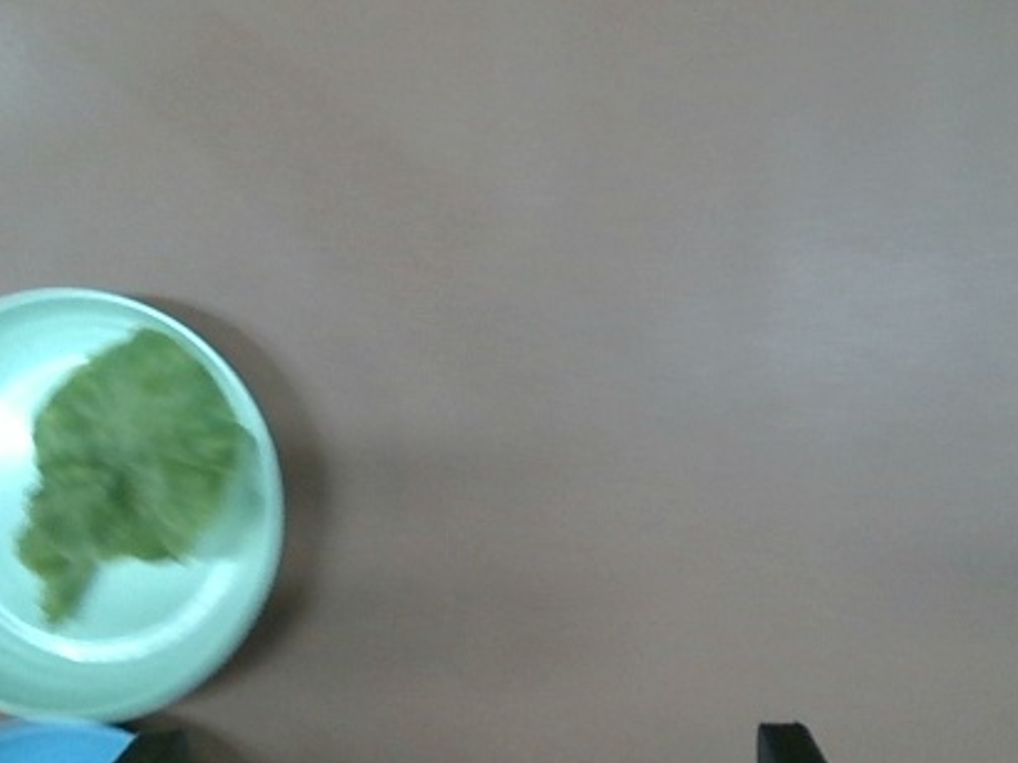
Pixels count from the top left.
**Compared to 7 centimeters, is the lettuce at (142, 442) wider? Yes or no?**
Yes

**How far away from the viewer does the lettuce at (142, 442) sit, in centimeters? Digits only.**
43.5

